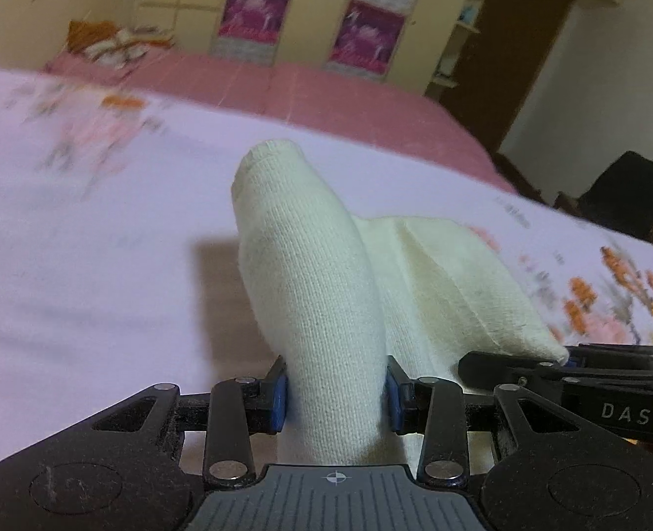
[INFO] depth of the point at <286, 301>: 0.130 m
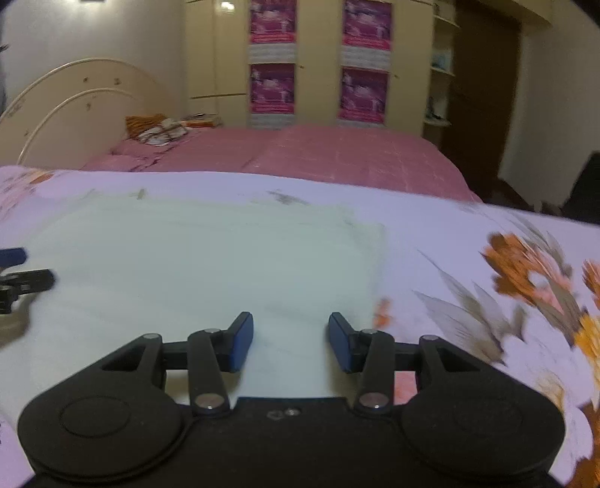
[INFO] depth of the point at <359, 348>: 0.095 m
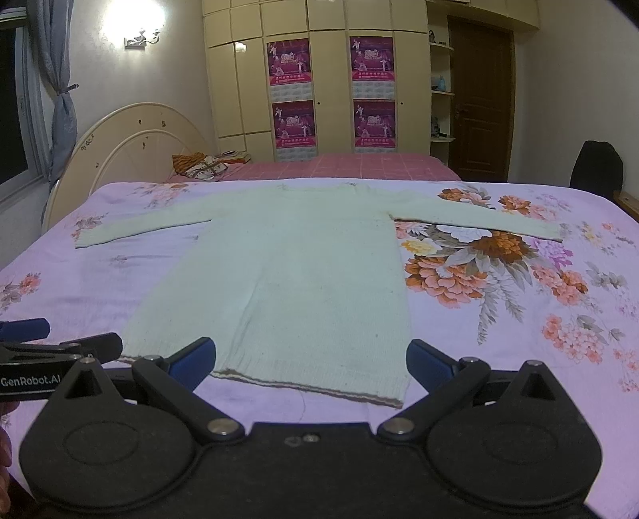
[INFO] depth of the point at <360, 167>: 1.863 m
